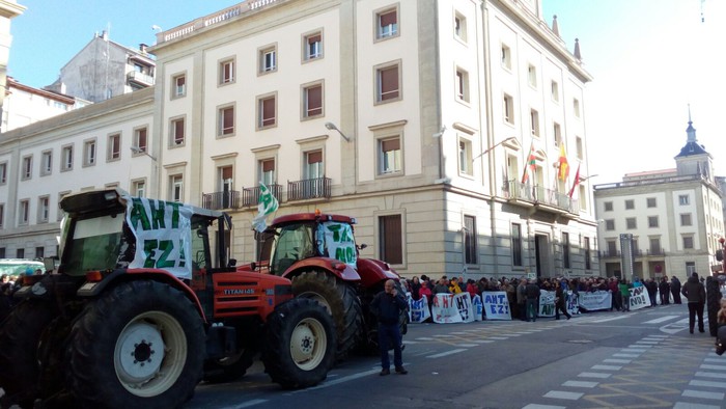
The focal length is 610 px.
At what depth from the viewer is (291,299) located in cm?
852

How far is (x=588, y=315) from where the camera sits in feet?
79.5

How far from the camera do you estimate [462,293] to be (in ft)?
68.6

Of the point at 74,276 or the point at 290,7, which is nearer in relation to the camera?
the point at 74,276

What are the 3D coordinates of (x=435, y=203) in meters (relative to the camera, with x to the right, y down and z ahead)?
(2.89, -0.02, 24.34)

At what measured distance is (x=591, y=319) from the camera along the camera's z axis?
69.6 feet

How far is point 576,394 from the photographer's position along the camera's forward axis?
7.62 meters

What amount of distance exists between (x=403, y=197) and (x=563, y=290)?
24.1ft

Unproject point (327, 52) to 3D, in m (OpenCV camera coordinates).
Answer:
(-1.67, -7.07, 28.22)

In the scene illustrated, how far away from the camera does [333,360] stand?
8.76m

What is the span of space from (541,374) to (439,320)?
36.7 feet

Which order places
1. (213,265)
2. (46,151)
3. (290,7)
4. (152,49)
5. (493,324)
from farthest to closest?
(46,151), (152,49), (290,7), (493,324), (213,265)

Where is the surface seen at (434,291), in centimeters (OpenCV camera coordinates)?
(248, 302, 2116)

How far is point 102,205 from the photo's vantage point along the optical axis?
698 centimetres

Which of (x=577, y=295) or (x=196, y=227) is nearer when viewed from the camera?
(x=196, y=227)

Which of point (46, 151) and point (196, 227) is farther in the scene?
point (46, 151)

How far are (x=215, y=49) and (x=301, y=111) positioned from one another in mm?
7513

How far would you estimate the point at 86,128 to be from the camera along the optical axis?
39.6 meters

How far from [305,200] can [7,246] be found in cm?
2767

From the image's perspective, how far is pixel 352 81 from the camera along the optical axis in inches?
1069

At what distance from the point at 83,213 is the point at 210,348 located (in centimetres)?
222

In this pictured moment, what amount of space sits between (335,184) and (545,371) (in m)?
18.4

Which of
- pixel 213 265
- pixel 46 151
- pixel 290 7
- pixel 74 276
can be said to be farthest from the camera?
pixel 46 151
